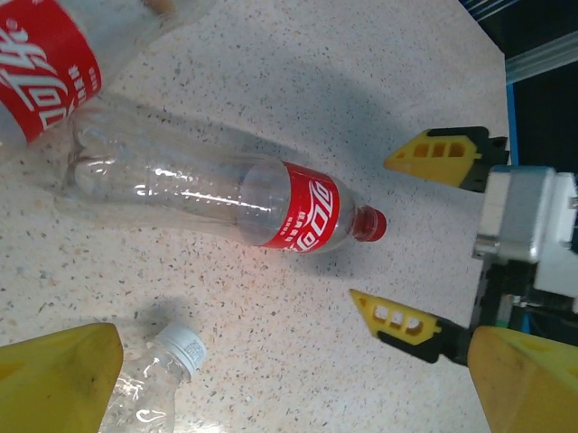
Input: how much do we translate the arm in the plane at right angles to the fingers to target the long red-labelled bottle at <137, 173>
A rough figure will do.
Output: Move the gripper 0.08 m left and 0.01 m up.
Input: Along the direction of approach, how far does the long red-labelled bottle at <137, 173> lie ahead of the tips? A rough figure will do.
Output: About 0.09 m, forward only.
